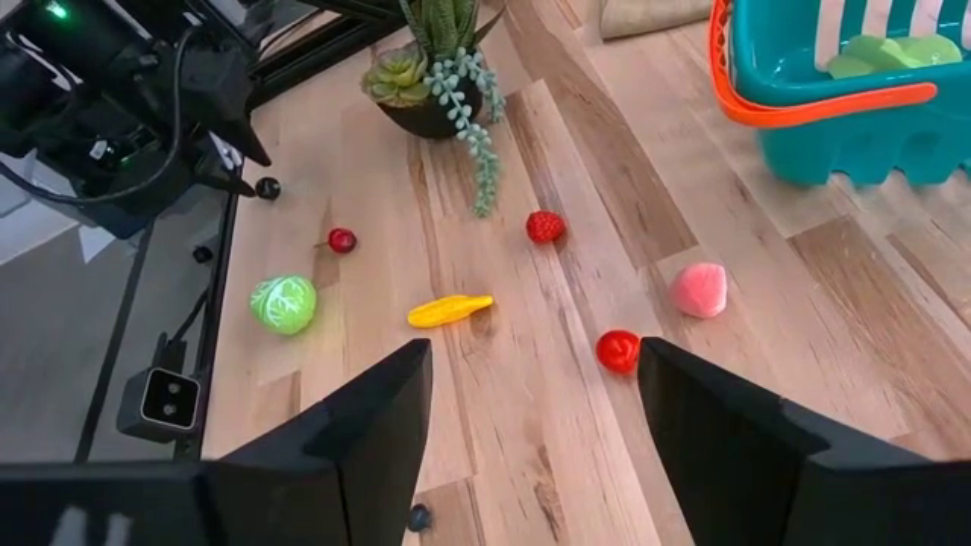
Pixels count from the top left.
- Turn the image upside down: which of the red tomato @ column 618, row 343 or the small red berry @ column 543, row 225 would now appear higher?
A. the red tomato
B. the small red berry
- A. the red tomato
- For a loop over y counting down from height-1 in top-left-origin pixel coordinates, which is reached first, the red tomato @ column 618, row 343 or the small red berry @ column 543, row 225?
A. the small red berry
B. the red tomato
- B. the red tomato
